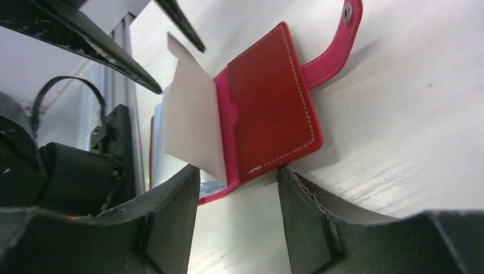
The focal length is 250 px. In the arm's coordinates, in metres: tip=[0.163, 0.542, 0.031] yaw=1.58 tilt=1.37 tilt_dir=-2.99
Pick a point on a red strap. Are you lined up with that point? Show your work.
Red strap: pixel (323, 68)
Going straight down, the gripper lands at: (241, 167)
Offset right in the picture ≈ 0.057 m
Offset up in the picture ≈ 0.052 m
Picture right, in the arm's axes = (cos(yaw), sin(yaw)) = (cos(1.58), sin(1.58)) = (-0.009, 1.000)
Picture up, in the arm's axes = (-sin(yaw), cos(yaw)) = (-1.000, -0.009)
Move = offset right × picture right + offset up × picture up = 0.057 × (-0.009, 1.000) + 0.052 × (-1.000, -0.009) = (-0.053, 0.057) m
Target = tip + move = (0.163, 0.542) + (-0.053, 0.057) = (0.110, 0.599) m
Distance to move = √((-0.053)² + 0.057²) = 0.078 m
Lined up (within 0.02 m)? 0.078 ≥ 0.02, so no
